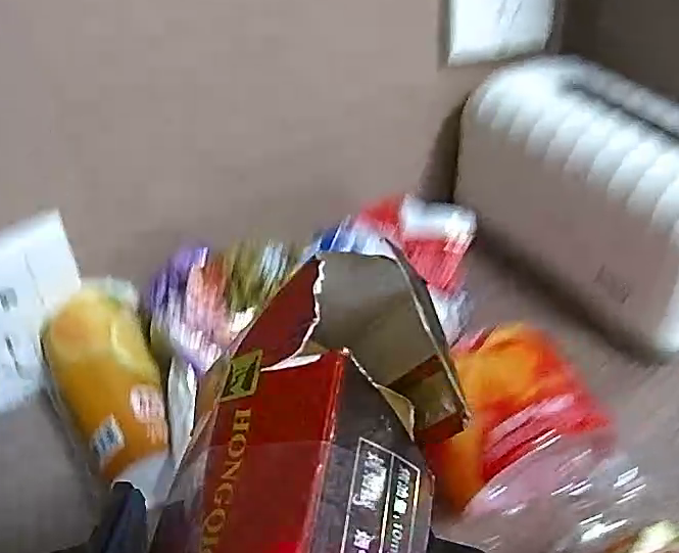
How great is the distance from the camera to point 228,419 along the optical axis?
9.5cm

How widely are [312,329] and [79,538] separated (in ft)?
0.615

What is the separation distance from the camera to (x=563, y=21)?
363 mm

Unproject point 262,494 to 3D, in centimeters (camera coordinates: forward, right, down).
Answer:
(8.4, -1.0, 3.0)

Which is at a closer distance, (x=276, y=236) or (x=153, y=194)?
(x=153, y=194)

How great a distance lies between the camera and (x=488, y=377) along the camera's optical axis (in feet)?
0.760

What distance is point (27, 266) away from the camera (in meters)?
0.246

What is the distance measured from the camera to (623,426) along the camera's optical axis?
26.6 centimetres

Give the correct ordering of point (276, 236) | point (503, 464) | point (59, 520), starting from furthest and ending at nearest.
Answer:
point (276, 236) > point (59, 520) > point (503, 464)

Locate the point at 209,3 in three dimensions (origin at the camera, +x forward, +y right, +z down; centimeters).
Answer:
(24.3, -5.1, -11.6)

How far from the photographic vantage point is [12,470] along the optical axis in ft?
0.814

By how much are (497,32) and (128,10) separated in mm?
209

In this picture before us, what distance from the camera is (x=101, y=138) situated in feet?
0.809

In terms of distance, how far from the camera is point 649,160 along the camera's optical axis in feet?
0.877

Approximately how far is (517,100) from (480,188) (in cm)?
5.8

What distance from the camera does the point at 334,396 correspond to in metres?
0.089

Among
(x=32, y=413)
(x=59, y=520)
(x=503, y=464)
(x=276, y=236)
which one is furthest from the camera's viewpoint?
(x=276, y=236)

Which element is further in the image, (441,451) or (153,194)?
(153,194)

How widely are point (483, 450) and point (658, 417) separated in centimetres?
11.7

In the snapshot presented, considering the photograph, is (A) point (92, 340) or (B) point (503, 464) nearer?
(B) point (503, 464)

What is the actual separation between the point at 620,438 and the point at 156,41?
10.40 inches

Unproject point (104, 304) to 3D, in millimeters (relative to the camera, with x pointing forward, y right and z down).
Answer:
(260, -102, 11)
